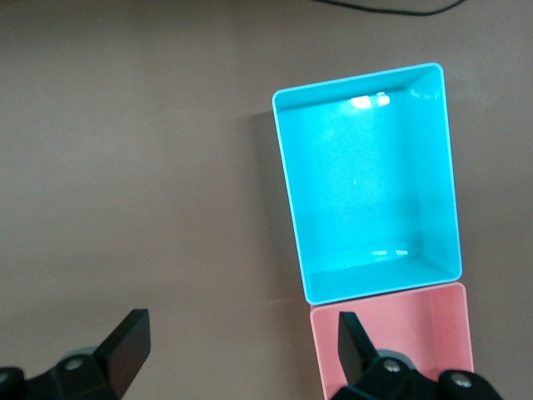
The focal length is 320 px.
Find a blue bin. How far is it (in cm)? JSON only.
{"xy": [365, 139], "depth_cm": 55.1}
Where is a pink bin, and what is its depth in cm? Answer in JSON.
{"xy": [420, 324], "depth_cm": 59.3}
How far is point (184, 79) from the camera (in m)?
0.539
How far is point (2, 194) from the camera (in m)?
0.564
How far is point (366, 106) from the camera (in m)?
0.544
